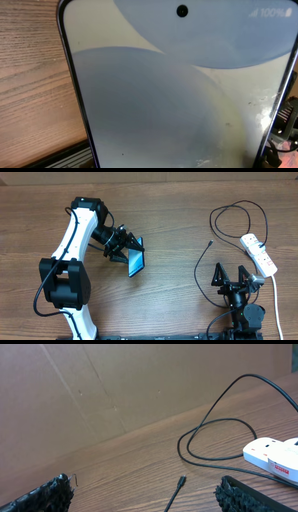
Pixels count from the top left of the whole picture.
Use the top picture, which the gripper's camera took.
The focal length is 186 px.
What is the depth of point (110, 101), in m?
0.072
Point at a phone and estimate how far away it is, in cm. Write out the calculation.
Pixel: (179, 102)
Edge pixels: (79, 103), (280, 103)
Span in pixels = 280 - 79 = 201 px
True span: about 7.8 cm
Distance from the camera = focal length * true span / span in pixels = 186 * 7.8 / 201 = 7.2 cm
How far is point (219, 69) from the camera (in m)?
0.066
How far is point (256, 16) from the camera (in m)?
0.058
